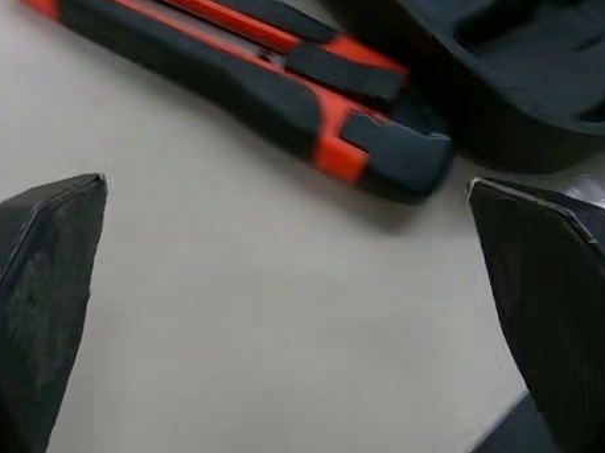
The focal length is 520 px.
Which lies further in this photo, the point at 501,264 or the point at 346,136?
the point at 346,136

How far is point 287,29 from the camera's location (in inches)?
6.96

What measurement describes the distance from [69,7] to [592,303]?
0.592ft

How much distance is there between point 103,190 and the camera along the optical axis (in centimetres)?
9.5

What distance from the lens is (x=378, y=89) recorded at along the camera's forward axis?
0.17 m

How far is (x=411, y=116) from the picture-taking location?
0.17 meters

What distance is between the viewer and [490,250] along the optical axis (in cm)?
9.1

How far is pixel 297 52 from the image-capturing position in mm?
173

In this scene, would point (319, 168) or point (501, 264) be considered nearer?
point (501, 264)

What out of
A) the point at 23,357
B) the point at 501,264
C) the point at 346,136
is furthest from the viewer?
the point at 346,136

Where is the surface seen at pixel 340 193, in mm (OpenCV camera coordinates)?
(11, -10, 162)

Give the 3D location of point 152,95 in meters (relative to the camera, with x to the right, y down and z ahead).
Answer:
(-0.050, -0.043, 0.168)

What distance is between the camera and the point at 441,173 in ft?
0.51

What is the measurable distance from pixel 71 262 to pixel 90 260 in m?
0.01

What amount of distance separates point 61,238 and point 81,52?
125 millimetres

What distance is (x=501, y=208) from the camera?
0.09 metres

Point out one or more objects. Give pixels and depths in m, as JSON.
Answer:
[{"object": "knife", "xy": [235, 64], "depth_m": 0.164}]

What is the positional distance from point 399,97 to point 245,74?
0.05 metres
